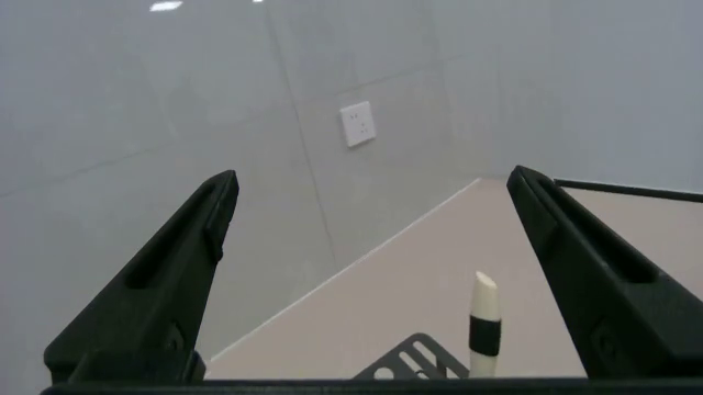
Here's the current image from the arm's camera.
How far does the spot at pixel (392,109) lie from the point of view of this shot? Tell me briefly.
927 mm from the camera.
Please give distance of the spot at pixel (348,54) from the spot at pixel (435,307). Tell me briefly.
576 mm or so.
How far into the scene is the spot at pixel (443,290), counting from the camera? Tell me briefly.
Roughly 726 mm from the viewpoint.
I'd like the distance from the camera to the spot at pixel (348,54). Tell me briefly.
Roughly 812 mm.
